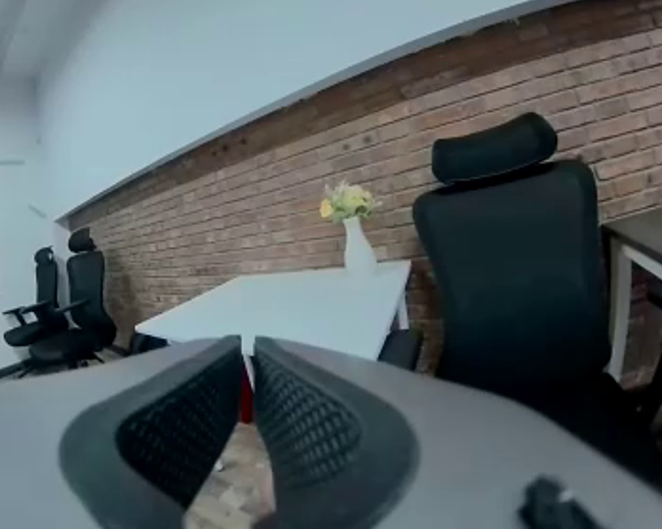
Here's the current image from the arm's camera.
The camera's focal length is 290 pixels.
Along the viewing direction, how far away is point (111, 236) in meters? 1.867 m
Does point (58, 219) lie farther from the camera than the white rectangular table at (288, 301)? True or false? true
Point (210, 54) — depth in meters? 0.957 m
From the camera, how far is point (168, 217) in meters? 1.516 m
